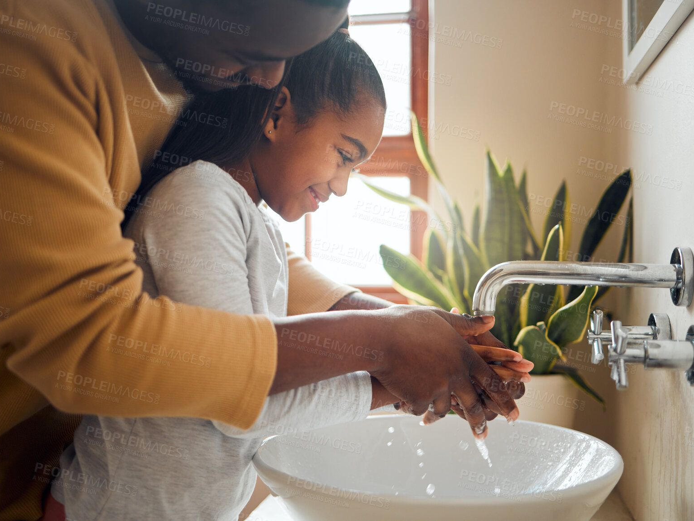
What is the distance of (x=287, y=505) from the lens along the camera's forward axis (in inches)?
23.0

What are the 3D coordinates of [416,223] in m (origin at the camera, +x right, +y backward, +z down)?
(0.20, -1.60, -0.11)

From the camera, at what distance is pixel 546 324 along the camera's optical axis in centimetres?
109

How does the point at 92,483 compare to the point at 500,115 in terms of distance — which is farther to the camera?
the point at 500,115

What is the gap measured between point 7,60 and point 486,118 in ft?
3.85

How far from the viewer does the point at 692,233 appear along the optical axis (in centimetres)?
60

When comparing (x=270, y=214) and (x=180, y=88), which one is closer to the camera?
(x=180, y=88)

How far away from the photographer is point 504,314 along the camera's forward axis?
1.13m

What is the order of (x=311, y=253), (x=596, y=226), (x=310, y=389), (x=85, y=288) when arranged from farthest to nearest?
(x=311, y=253) → (x=596, y=226) → (x=310, y=389) → (x=85, y=288)

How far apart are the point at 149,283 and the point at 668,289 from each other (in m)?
0.61

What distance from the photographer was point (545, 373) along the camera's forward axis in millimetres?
1046

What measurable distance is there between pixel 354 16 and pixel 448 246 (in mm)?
875

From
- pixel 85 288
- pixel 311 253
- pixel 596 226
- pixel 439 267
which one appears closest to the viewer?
pixel 85 288

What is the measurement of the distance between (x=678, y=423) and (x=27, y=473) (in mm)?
737

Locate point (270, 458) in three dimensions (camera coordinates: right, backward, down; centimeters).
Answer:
(-9, -63, 23)

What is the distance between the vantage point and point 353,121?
71 centimetres

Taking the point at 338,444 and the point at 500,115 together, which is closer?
the point at 338,444

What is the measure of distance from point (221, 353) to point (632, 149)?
0.83 meters

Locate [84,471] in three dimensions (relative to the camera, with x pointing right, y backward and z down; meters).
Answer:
(-0.26, -0.54, 0.21)

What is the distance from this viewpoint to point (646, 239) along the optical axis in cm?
82

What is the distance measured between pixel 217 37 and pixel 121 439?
0.39 meters

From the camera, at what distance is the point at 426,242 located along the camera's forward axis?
135cm

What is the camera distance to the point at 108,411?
0.41 metres
